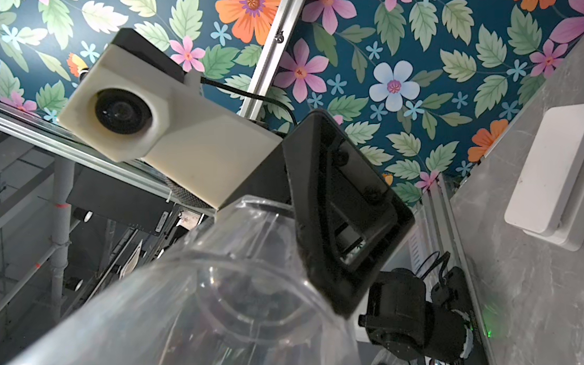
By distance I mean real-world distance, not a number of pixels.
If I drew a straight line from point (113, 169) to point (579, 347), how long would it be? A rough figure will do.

Looks like 80 centimeters.

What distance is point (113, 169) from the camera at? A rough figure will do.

It's 77 centimeters away.

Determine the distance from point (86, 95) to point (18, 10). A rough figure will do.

Just about 66 centimeters.

